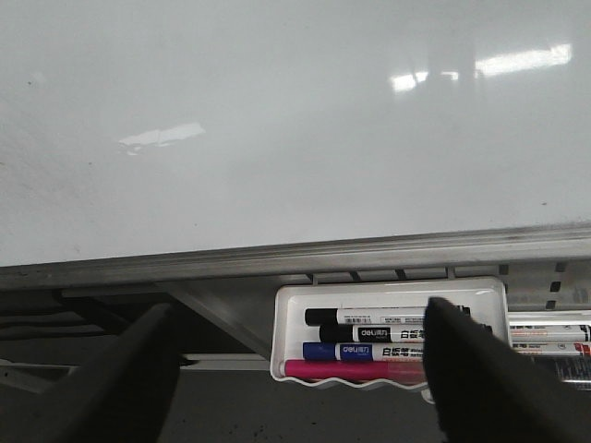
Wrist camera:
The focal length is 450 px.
How far left/right must the TCP travel to sit in line with the marker tray at 388,337 in mm? No need to be exact. Answer: My estimate is 82 mm to the right.
Find how much the marker tray at 388,337 is above or below the end effector axis, per the wrist camera. I need it in mm. No need to be exact. Answer: Looks like 174 mm down.
If the hand keeps moving straight where it points, how far until the fingertips are level with the marker tray at 388,337 in mm? No need to be exact. Answer: 237 mm in the pointing direction.
